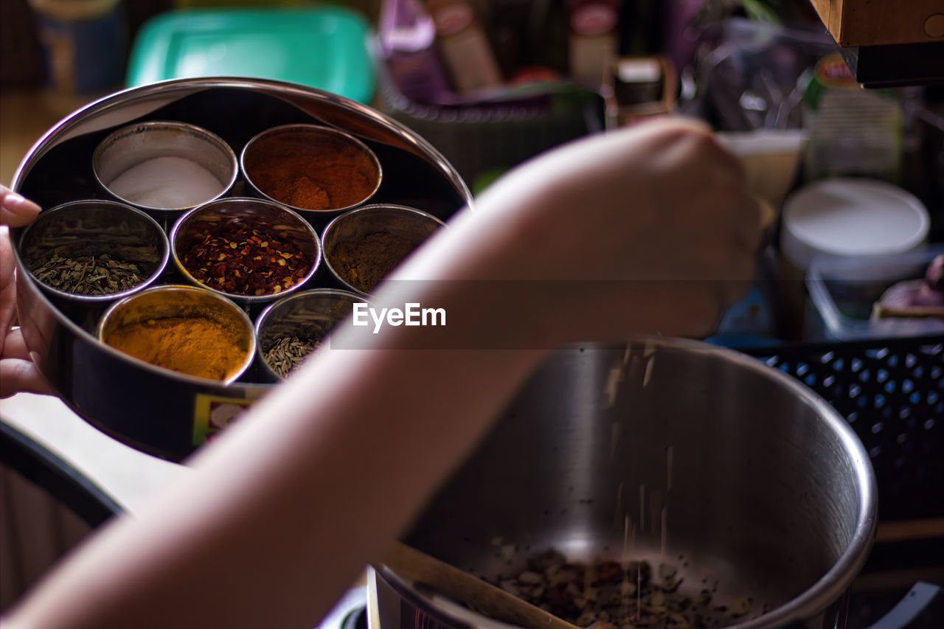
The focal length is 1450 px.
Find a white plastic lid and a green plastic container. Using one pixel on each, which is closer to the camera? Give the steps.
White plastic lid: pixel (849, 220), depth ≈ 92.2 cm
Green plastic container: pixel (258, 48), depth ≈ 135.9 cm
Depths: 92.2 < 135.9
Closer: white plastic lid
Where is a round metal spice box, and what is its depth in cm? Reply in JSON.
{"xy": [234, 123], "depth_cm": 65.0}
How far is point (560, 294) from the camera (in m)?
0.478
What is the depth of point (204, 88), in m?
0.639
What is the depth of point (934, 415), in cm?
74.2
